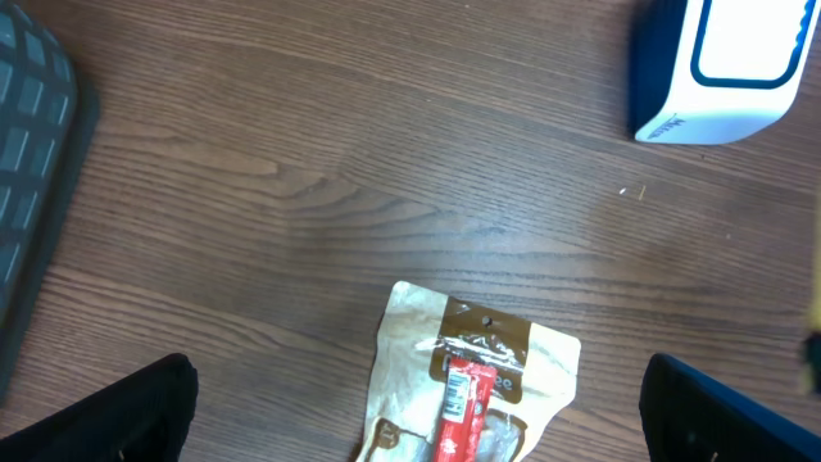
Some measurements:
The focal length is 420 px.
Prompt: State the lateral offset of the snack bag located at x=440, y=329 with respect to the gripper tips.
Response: I'd say 0.021 m right.

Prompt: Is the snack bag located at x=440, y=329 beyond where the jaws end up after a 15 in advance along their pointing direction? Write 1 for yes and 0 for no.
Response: 0

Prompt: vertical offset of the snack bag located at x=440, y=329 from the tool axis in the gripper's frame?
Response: Move the gripper 0.134 m down.

